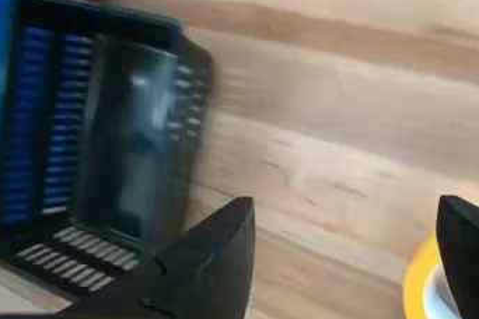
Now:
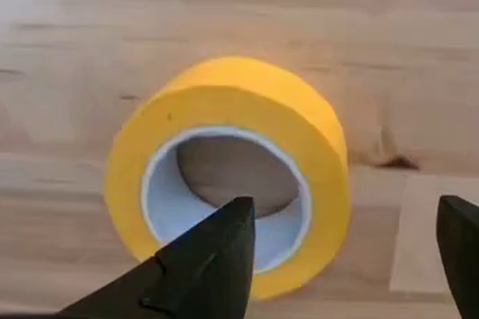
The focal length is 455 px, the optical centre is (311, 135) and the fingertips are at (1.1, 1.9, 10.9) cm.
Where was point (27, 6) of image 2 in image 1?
[384, 162]
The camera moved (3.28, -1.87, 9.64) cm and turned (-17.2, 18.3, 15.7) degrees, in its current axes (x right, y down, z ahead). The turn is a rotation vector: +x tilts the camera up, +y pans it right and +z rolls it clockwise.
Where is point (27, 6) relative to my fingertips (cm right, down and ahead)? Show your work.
Same point in image 1: (384, 162)
Lens distortion: small
Without the rotation = (384, 162) rotated by (17.2, -18.3, -15.7) degrees = (223, 23)
Disparity in x = 223 - 27 = 196 px
Pixels from centre = 223 - 311 = -88 px
Depth = (focal length × move right - pixels from centre × move ahead) / disparity = (455 × 3.28 - (-88) × 9.64) / 196 = (1492.4 - (-848.32)) / 196 = 2340.72 / 196 = 11.9 cm
Right of the camera = (x - centre x) × depth / focal length = (27 - 311) × 11.9 / 455 = -7.4 cm
Down from the camera = (y - centre y) × depth / focal length = (6 - 135) × 11.9 / 455 = -3.4 cm
From the fingertips = (right, down, depth) - fingertips = (-7.4, -3.4, 11.9) - (1.1, 1.9, 10.9) = (-8.5, -5.3, 1.0) cm
Between the fingers? no
